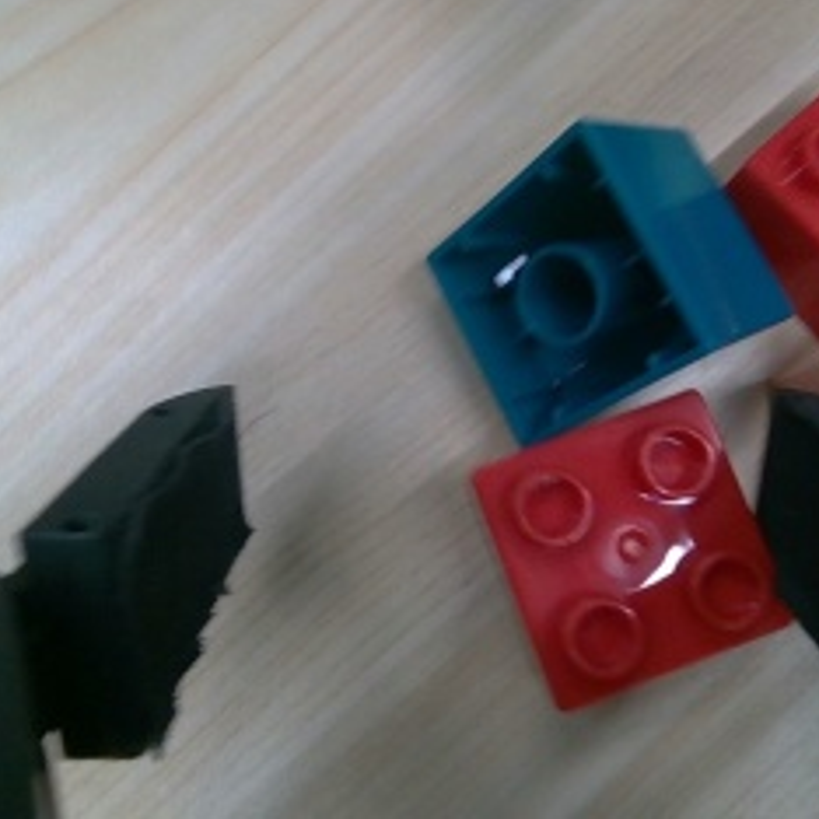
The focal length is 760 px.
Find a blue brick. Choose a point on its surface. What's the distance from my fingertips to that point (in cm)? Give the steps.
Where the fingertips would meet: at (498, 450), depth: about 11.4 cm
Blue brick: at (600, 274), depth: about 9.5 cm
Ahead = object depth - fingertip depth = 9.5 - 11.4 = -1.9 cm
Right of the fingertips: about 1.1 cm
Down from the fingertips: about -2.3 cm
Straight-line distance = sqrt(ahead^2 + right^2 + down^2) = sqrt((-1.9)^2 + 1.1^2 + (-2.3)^2) = 3.2 cm
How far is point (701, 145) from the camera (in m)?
0.123
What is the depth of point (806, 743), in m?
0.108
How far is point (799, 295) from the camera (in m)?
0.113
